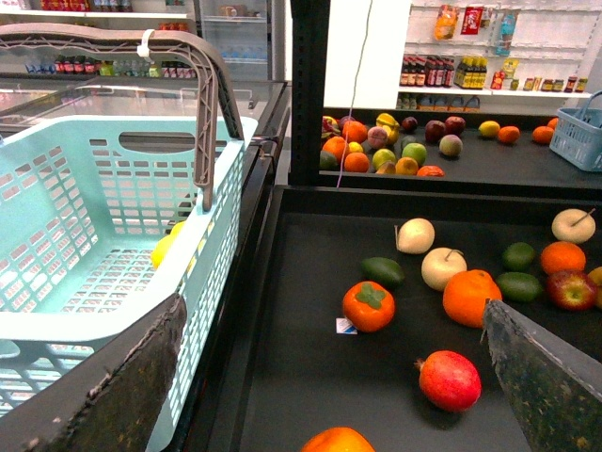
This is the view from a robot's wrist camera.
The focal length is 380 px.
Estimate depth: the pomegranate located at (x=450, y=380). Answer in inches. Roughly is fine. 19 inches
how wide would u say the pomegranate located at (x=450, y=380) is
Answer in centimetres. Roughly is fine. 8 centimetres
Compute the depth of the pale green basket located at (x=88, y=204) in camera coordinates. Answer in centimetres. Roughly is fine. 52 centimetres
